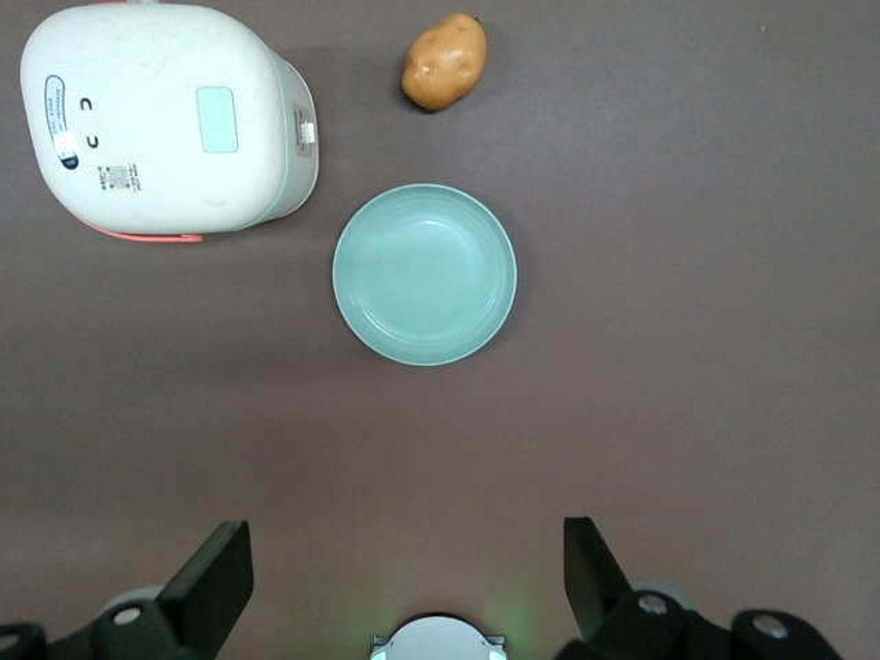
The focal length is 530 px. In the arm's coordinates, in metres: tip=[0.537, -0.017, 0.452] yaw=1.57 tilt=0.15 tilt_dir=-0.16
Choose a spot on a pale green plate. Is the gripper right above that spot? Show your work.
Pale green plate: at (426, 274)
Where the gripper would land: (448, 269)
Gap right in the image ≈ -0.024 m
Gap up in the image ≈ -0.005 m
Image right, in the arm's axes = (cos(yaw), sin(yaw)) = (cos(1.57), sin(1.57)) = (0.001, 1.000)
Image up, in the arm's axes = (-sin(yaw), cos(yaw)) = (-1.000, 0.001)
Move = gap right · image right + gap up · image up = -0.024 · (0.001, 1.000) + (-0.005) · (-1.000, 0.001) = (0.005, -0.024) m
Target = tip + move = (0.537, -0.017) + (0.005, -0.024) = (0.542, -0.041) m
Distance to move = √(0.005² + (-0.024)²) = 0.025 m
Lined up (within 0.02 m)? 0.025 ≥ 0.02, so no
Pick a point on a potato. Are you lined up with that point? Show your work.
Potato: at (444, 59)
Where the gripper would land: (448, 269)
Gap right in the image ≈ 0.002 m
Gap up in the image ≈ 0.202 m
Image right, in the arm's axes = (cos(yaw), sin(yaw)) = (cos(1.57), sin(1.57)) = (0.001, 1.000)
Image up, in the arm's axes = (-sin(yaw), cos(yaw)) = (-1.000, 0.001)
Move = gap right · image right + gap up · image up = 0.002 · (0.001, 1.000) + 0.202 · (-1.000, 0.001) = (-0.202, 0.002) m
Target = tip + move = (0.537, -0.017) + (-0.202, 0.002) = (0.335, -0.015) m
Distance to move = √((-0.202)² + 0.002²) = 0.202 m
Lined up (within 0.02 m)? 0.202 ≥ 0.02, so no
